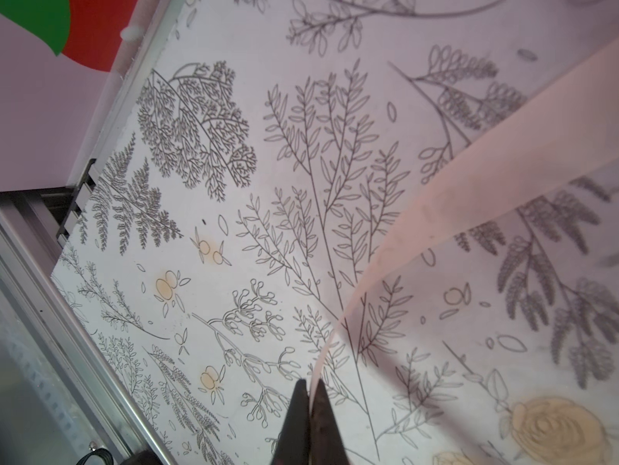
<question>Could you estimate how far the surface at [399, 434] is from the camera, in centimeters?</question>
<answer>11.2 cm</answer>
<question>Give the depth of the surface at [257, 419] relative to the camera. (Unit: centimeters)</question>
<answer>14.4 cm</answer>
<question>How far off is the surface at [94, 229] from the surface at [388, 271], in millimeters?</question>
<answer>178 mm</answer>
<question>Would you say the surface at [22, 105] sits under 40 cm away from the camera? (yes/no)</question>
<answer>yes</answer>
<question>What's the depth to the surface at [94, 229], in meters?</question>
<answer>0.163 m</answer>
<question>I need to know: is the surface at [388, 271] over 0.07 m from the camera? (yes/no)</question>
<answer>yes</answer>
